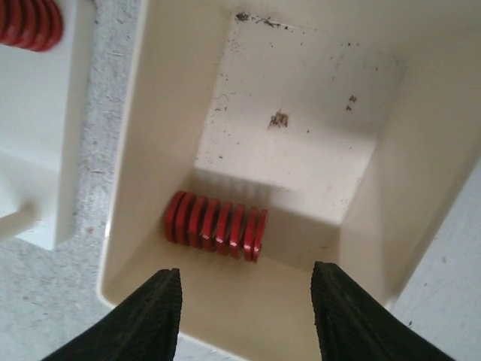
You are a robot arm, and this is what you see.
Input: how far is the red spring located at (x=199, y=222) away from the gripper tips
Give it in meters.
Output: About 0.061 meters.
